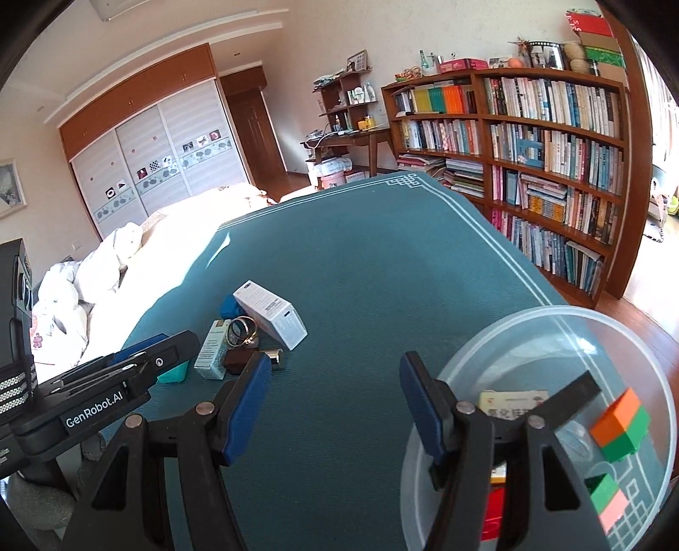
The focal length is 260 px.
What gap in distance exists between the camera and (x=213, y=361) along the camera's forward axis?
22.2 centimetres

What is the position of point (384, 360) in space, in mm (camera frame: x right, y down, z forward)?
(41, 57, 205)

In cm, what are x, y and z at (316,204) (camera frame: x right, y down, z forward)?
(-3.7, -17.6, 51.8)

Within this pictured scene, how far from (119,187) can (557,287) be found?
4347mm

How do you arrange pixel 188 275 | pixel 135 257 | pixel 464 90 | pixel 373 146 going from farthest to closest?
pixel 373 146 → pixel 464 90 → pixel 135 257 → pixel 188 275

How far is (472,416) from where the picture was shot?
0.067 m

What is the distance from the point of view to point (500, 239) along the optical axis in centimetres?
29.1

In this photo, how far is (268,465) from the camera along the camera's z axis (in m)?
0.157

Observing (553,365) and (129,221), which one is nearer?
(553,365)

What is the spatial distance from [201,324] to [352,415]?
0.231 m

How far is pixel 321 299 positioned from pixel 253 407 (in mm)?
199

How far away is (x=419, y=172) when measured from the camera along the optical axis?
54.7 cm

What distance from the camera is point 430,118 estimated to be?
134.5 cm

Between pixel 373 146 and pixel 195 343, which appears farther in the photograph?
pixel 373 146

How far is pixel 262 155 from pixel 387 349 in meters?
5.193

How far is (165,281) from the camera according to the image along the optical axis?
0.454 m

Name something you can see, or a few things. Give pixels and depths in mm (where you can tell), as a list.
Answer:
- clear bowl (531,322)
- black comb-like strip (569,396)
- small medicine box (512,401): 108 mm

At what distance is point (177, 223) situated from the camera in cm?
97.6
